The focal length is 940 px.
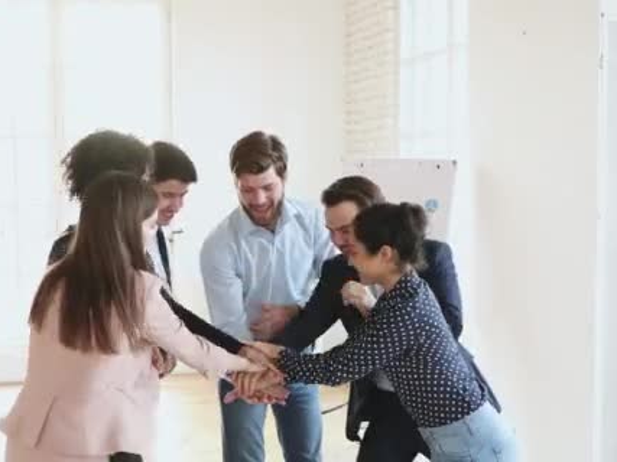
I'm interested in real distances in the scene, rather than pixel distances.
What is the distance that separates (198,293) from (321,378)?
4702 millimetres

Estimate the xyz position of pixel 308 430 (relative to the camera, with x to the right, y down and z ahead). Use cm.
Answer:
(0, 62, 293)

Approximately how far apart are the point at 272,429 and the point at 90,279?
3725 mm

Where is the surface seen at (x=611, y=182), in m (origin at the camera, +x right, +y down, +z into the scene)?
(1.12, -0.18, 3.54)

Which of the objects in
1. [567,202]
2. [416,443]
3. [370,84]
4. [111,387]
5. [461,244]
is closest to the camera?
[111,387]

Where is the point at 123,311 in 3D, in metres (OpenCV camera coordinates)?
(-0.38, 0.16, 1.91)

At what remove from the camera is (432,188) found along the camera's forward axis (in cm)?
452

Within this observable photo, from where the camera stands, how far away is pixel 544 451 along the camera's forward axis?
390cm

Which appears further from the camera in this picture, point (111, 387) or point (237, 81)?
point (237, 81)

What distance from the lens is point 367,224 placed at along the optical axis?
2279mm

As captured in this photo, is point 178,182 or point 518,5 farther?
point 518,5

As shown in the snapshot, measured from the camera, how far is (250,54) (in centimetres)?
706

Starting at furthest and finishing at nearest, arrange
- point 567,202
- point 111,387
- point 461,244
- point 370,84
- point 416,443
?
point 370,84
point 461,244
point 567,202
point 416,443
point 111,387

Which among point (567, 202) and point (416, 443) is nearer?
point (416, 443)

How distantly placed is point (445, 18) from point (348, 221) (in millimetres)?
3189

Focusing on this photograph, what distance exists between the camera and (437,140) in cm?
558

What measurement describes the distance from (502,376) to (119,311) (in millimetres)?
2610

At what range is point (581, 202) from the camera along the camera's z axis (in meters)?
3.59

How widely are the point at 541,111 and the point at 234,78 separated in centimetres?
362

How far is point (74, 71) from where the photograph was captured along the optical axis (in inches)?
269

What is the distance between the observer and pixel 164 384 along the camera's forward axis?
21.7ft

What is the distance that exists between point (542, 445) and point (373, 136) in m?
3.09

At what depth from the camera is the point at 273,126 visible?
713 cm
